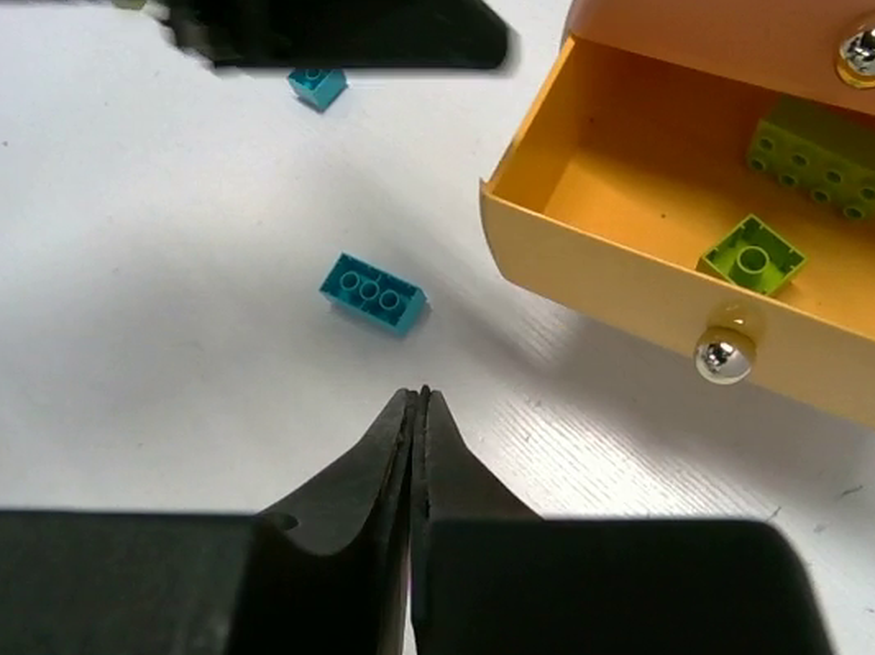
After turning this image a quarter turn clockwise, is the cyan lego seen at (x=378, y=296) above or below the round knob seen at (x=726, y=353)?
above
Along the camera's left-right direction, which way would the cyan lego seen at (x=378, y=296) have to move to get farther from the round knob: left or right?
left
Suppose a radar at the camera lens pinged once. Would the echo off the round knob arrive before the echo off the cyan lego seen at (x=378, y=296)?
yes
